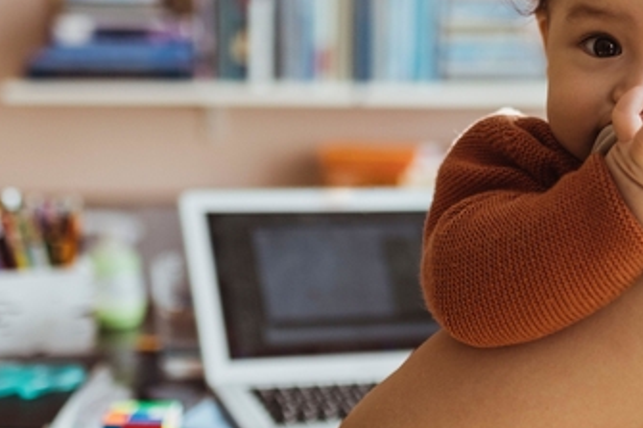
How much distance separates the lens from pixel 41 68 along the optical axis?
3.24 meters

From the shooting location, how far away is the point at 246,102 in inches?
129

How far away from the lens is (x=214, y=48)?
3266 millimetres

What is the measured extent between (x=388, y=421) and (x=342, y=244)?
851mm

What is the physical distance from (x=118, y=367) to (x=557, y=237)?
1.02m

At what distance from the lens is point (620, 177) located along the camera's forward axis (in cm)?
68

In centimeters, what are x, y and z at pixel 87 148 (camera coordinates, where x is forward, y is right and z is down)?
(355, -64, -18)

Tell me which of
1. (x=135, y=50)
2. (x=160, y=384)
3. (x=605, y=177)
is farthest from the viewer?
(x=135, y=50)

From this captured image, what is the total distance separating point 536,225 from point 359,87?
2532mm

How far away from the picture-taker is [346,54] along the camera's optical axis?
329cm

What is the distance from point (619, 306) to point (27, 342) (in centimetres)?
116

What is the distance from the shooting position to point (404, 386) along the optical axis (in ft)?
2.60

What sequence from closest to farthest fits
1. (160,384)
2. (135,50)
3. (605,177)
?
(605,177)
(160,384)
(135,50)

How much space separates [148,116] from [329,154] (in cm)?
53

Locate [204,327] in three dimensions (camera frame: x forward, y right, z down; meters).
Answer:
(1.56, -0.14, 0.13)

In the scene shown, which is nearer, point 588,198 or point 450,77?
point 588,198

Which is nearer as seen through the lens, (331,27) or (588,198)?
(588,198)

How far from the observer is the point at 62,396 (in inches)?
52.8

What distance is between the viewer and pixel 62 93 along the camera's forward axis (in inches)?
127

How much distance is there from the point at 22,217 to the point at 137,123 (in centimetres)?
181

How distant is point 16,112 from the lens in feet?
11.6

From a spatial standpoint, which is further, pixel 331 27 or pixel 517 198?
pixel 331 27

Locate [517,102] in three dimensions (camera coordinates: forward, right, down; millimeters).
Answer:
(3298, 514, -292)
